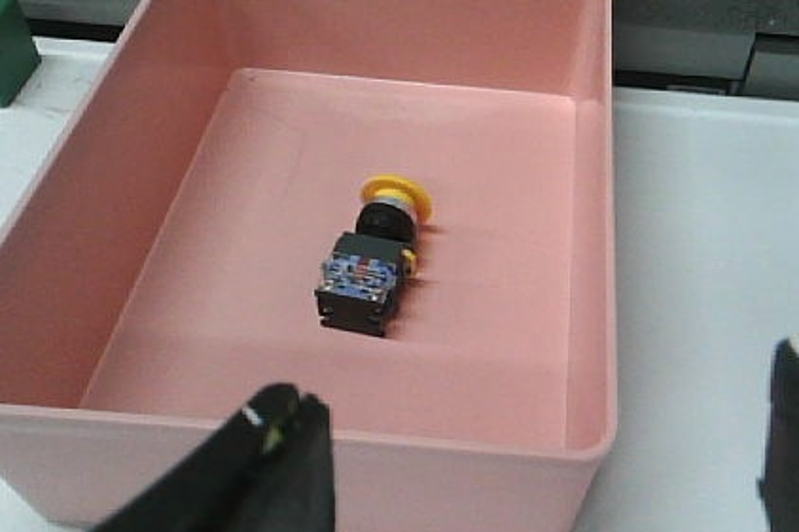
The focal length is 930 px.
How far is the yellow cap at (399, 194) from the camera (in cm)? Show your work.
Real size: about 3.7 cm
Edges: (366, 182), (431, 206)
Size in the image = sqrt((431 - 366)^2 + (206 - 182)^2) = 69 px
Distance from the camera = focal length * real size / size in the image = 930 * 3.7 / 69 = 49.9 cm
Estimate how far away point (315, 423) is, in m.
0.108
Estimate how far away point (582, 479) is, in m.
0.324
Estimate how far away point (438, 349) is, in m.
0.458
